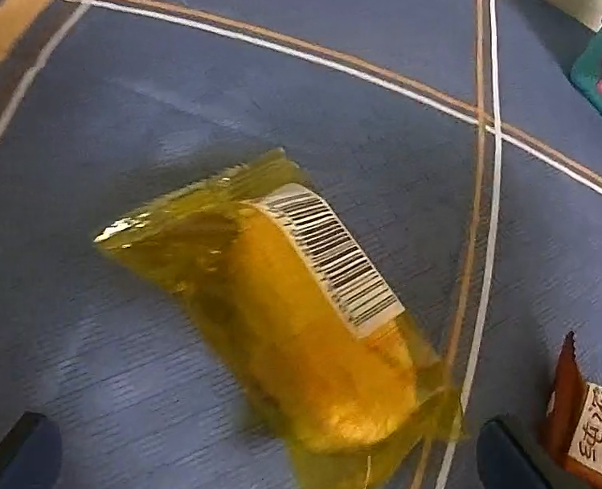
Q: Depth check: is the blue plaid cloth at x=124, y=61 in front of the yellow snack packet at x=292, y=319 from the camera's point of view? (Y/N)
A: N
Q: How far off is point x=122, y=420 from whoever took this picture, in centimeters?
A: 13.8 centimeters
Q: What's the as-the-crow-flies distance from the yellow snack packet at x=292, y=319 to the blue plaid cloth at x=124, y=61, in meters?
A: 0.136 meters
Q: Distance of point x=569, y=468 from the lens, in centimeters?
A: 13.9 centimeters
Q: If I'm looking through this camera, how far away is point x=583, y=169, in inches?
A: 8.9 inches
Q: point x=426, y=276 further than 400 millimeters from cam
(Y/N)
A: N
